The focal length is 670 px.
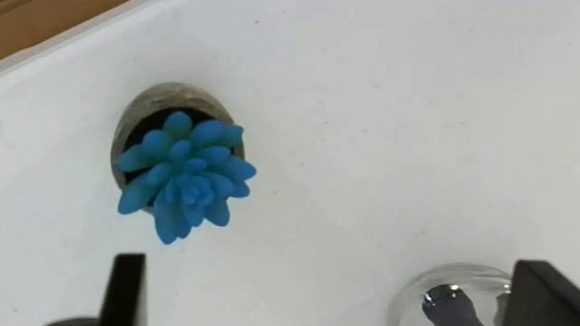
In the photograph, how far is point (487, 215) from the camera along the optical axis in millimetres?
400

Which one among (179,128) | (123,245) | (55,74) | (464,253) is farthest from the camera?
(464,253)

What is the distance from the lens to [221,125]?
10.81 inches

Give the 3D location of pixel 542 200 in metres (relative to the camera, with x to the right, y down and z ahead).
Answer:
(0.143, 0.022, 0.402)

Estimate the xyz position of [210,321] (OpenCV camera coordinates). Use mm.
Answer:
(-48, 95, 392)

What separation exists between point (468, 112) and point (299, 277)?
0.428 ft

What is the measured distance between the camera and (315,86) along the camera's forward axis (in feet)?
1.147

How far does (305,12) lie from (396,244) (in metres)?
0.146

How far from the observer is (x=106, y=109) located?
1.094 feet

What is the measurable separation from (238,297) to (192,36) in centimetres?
15.5

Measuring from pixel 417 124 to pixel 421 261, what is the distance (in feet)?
0.282

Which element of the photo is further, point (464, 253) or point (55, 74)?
point (464, 253)

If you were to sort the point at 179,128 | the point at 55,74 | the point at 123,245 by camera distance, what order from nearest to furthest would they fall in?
the point at 179,128 → the point at 55,74 → the point at 123,245

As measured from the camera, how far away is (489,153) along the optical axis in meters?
0.384

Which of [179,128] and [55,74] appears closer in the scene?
[179,128]

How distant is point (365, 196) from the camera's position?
37.9 cm

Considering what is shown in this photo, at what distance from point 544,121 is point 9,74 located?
282 mm

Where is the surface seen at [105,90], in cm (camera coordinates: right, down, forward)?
(-9.2, -3.7, 32.9)

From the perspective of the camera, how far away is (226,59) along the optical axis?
1.100ft

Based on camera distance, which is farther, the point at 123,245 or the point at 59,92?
the point at 123,245

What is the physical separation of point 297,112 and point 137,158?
0.360ft

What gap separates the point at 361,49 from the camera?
34.7cm

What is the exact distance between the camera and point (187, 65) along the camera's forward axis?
0.333 m
